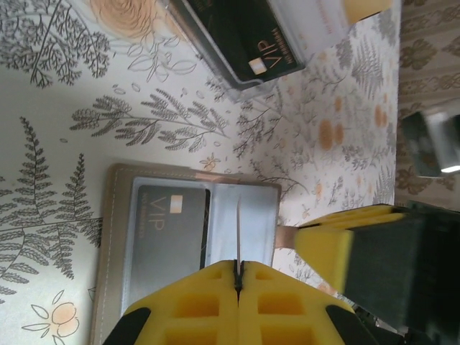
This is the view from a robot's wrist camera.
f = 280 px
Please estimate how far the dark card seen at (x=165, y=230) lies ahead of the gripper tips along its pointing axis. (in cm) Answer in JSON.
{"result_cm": 6.6}
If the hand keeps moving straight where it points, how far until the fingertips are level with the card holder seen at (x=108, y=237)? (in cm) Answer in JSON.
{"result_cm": 4.8}
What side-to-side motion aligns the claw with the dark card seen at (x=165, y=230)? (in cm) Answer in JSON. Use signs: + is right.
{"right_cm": -4.2}
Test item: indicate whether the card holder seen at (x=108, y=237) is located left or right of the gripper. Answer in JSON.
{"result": "left"}
